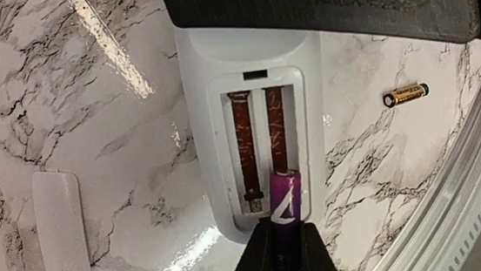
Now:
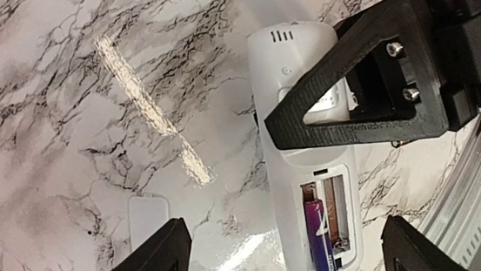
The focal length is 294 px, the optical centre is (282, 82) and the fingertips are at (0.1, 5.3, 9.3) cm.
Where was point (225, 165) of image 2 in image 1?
[151, 129]
